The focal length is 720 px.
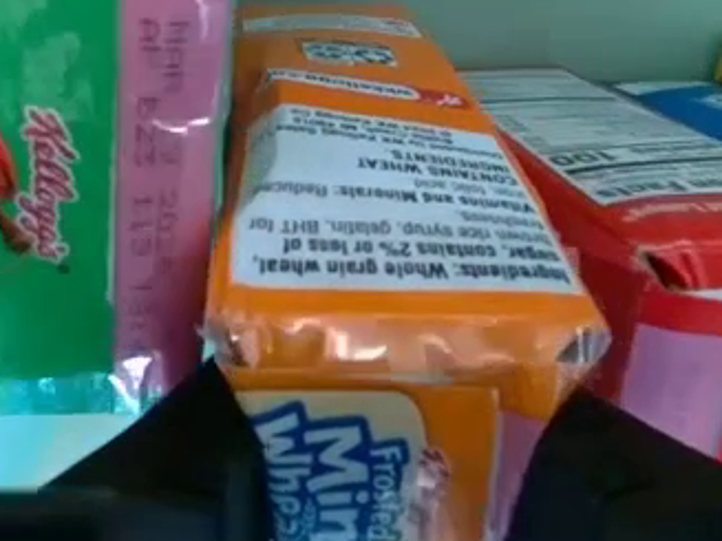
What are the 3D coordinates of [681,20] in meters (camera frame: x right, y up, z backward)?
(0.088, 0.069, -0.202)

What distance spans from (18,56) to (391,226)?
4.1 centimetres

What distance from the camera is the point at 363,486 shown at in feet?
0.245

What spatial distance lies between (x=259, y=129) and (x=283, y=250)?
0.093ft

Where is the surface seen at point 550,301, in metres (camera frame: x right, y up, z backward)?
(0.019, -0.003, -0.074)

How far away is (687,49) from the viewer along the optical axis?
206 millimetres

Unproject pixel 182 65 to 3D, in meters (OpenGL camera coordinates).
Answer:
(-0.017, 0.020, -0.067)

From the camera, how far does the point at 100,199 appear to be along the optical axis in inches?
2.80

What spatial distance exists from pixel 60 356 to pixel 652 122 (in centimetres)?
11.8

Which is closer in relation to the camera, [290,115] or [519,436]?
[519,436]

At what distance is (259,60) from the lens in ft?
0.384

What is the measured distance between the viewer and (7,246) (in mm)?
71

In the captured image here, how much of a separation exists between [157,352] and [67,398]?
1.2 cm

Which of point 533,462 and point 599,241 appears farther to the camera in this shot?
point 599,241

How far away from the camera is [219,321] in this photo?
6.6 centimetres

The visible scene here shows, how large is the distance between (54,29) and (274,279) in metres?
0.031

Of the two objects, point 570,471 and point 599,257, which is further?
point 599,257

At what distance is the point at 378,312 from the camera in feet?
0.223

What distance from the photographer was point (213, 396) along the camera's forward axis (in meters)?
0.076

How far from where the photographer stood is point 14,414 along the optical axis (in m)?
0.082
